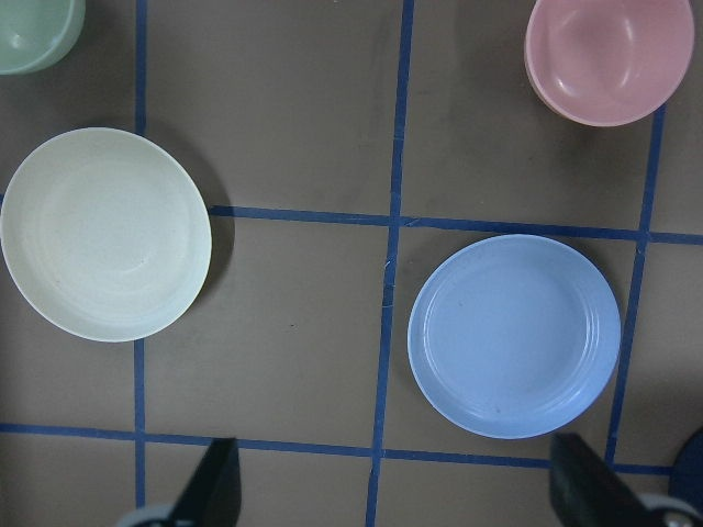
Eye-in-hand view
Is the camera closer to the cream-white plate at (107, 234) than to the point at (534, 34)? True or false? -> false
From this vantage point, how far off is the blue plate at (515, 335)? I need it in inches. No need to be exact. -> The blue plate at (515, 335) lies at roughly 20 in from the camera.
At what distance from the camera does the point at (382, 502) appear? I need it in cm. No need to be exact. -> The point at (382, 502) sits 54 cm from the camera.
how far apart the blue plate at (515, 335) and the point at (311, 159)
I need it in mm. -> In the real scene, the blue plate at (515, 335) and the point at (311, 159) are separated by 262 mm, point to point.
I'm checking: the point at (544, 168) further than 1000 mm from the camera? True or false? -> false
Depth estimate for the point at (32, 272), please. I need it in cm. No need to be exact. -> Relative to the camera, the point at (32, 272) sits at a depth of 49 cm.
